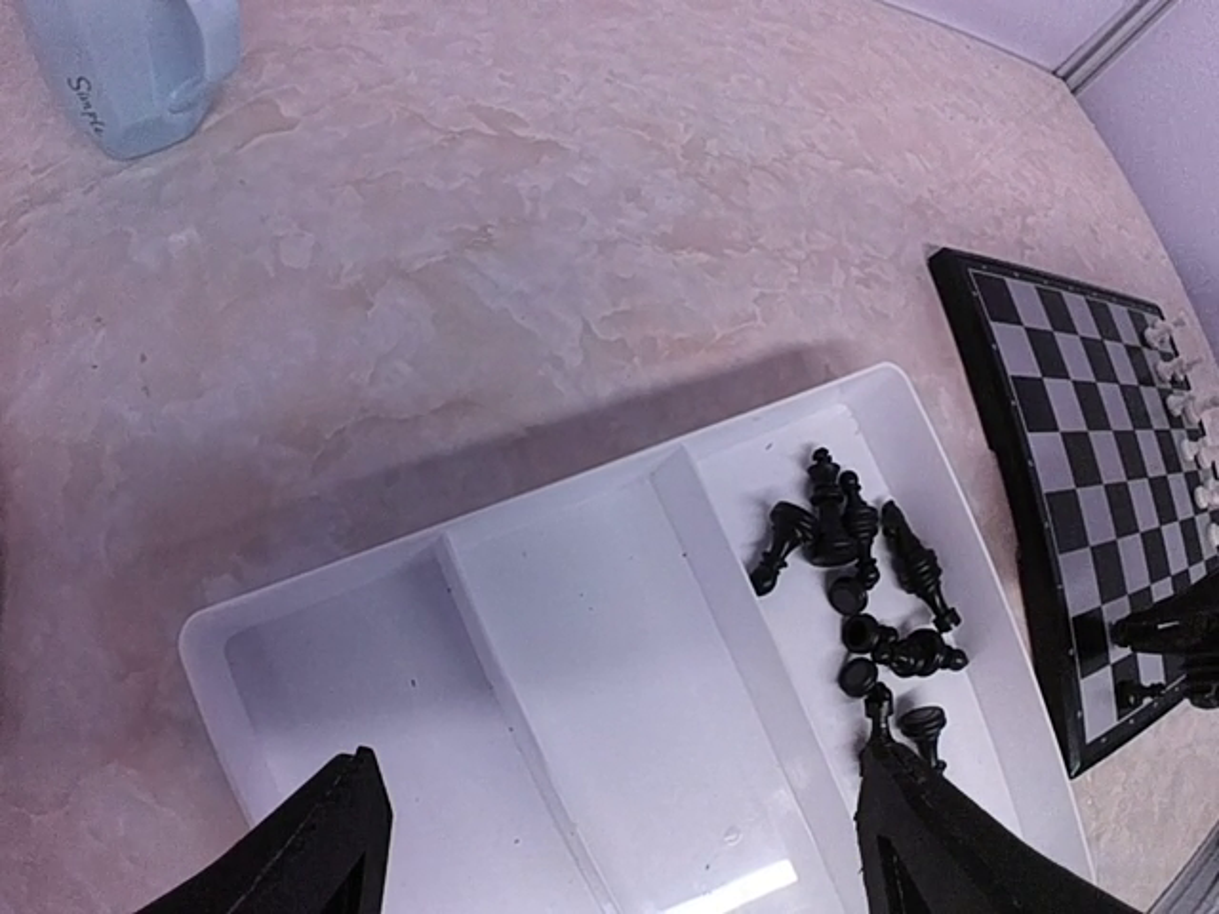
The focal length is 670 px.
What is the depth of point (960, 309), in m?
0.320
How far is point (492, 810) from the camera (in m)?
0.189
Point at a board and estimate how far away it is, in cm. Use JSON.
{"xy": [1086, 438], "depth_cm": 31.2}
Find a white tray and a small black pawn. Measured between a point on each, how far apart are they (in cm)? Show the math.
White tray: at (602, 728), depth ≈ 20.7 cm
Small black pawn: at (793, 524), depth ≈ 23.7 cm
Difference across the image ≈ 9.4 cm
Depth difference = 23.7 − 20.7 = 3.0 cm
Straight-line distance = √(difference across the image² + depth difference²) = √(9.4² + 3.0²) = 9.9 cm
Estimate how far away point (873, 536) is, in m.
0.247
